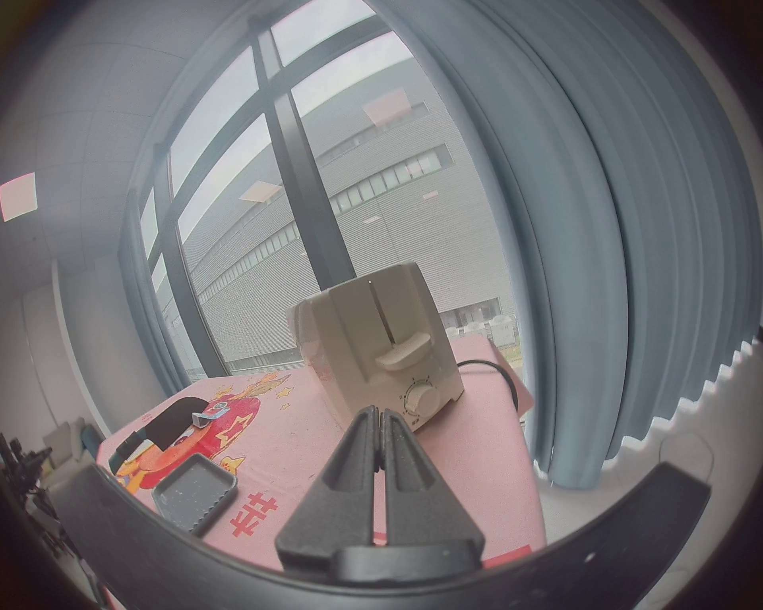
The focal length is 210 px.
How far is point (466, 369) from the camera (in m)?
0.260
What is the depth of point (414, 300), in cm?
19.1
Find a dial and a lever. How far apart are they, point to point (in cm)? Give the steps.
Dial: pixel (415, 395), depth ≈ 17.0 cm
Lever: pixel (403, 350), depth ≈ 17.2 cm
Offset across the image ≈ 4.1 cm
Depth offset = 17.2 - 17.0 = 0.2 cm
Distance = sqrt(offset across the image^2 + depth offset^2) = sqrt(4.1^2 + 0.2^2) = 4.1 cm
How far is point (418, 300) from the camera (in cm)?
19.1
